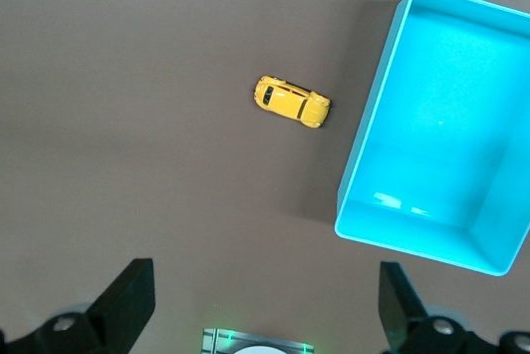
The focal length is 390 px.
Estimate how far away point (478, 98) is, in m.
0.543
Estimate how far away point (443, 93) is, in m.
0.543
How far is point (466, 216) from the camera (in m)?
0.589
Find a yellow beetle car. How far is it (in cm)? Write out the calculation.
Location: (278, 97)
Edges: (256, 87), (326, 114)
Size in pixels = √((326 − 256)² + (114 − 87)²) = 75 px
True size ≈ 10.5 cm
Distance = focal length × true size / size in pixels = 390 × 10.5 / 75 = 54.6 cm
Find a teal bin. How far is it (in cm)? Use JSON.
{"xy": [484, 88], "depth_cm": 53.9}
